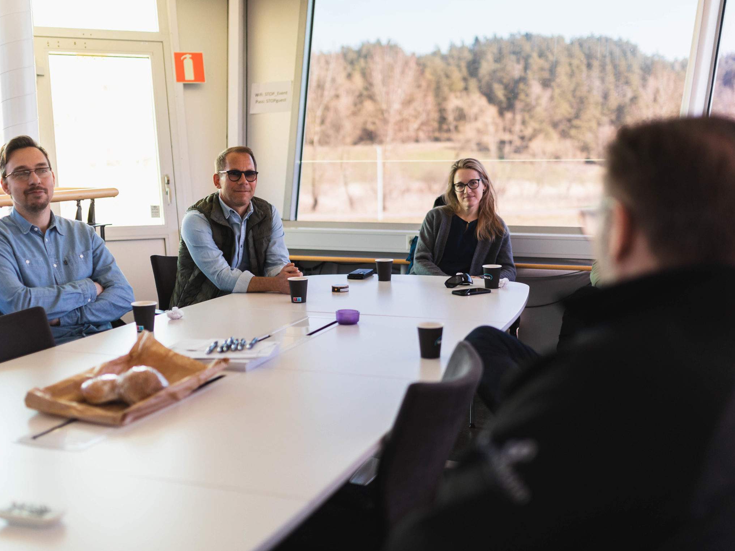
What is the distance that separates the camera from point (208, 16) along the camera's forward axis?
5.26m

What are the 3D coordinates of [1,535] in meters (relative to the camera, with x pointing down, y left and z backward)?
(0.39, 0.55, -1.00)

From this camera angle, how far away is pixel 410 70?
5.15 m

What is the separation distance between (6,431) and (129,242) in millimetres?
4037

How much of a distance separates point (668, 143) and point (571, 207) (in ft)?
14.1

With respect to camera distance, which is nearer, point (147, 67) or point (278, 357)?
point (278, 357)

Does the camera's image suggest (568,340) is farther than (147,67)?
No

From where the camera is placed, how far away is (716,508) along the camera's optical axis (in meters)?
0.72

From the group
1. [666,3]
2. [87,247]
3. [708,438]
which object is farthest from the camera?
[666,3]

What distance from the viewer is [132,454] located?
4.21 feet

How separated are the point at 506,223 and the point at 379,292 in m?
2.14

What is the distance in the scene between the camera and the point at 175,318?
8.24ft

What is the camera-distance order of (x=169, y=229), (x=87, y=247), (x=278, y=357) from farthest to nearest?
(x=169, y=229)
(x=87, y=247)
(x=278, y=357)

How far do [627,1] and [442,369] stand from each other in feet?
12.4

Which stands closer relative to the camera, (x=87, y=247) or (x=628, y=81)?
(x=87, y=247)

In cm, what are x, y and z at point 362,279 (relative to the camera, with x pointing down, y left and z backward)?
(2, 3, -352)

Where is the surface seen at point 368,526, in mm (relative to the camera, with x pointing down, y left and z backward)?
(563, -3, -1503)

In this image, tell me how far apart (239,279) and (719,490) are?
8.78ft

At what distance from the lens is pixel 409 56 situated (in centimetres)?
514

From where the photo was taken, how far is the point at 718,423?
2.29 ft

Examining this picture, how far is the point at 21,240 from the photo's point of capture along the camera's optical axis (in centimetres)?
275

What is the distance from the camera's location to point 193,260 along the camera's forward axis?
3.44 metres

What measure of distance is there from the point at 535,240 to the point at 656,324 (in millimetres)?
4114
